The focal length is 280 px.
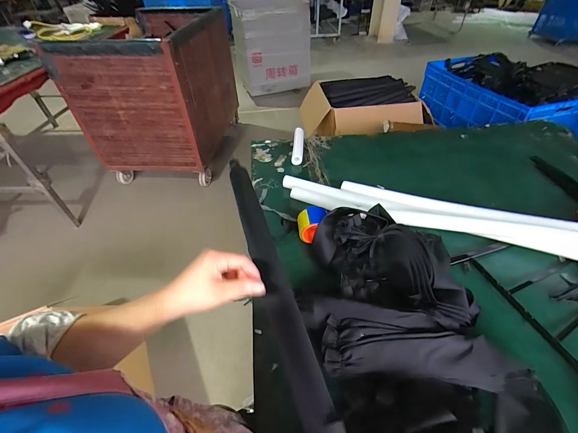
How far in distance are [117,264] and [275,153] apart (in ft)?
5.953

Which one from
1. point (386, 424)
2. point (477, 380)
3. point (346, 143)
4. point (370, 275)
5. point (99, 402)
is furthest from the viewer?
point (346, 143)

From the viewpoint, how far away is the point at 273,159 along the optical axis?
3.983 ft

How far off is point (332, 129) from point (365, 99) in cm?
35.2

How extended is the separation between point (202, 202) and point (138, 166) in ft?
1.778

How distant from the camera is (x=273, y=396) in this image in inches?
22.63

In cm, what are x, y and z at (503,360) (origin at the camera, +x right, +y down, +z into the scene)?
(44.3, 29.7, 57.9)

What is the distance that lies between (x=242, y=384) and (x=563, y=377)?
1078mm

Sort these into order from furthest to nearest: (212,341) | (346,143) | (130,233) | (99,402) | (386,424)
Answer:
(130,233) > (212,341) > (346,143) > (386,424) > (99,402)

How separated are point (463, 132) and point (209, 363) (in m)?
1.608

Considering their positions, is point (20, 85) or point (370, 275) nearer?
point (370, 275)

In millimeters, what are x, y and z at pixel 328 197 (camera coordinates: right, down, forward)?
(135, -64, 962)

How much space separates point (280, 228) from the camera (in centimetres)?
89.1

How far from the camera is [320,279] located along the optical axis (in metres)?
0.729

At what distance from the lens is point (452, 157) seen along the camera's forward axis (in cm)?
111.6

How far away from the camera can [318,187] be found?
1001mm

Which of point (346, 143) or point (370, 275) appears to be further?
point (346, 143)

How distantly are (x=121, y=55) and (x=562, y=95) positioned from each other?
2762 mm

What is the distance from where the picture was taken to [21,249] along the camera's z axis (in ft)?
6.812

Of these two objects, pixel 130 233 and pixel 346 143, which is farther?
pixel 130 233

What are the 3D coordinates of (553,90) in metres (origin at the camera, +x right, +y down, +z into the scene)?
(1.809, -0.863, 1.919)

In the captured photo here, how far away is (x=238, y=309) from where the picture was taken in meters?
1.487

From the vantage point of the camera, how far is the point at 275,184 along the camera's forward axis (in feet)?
3.542
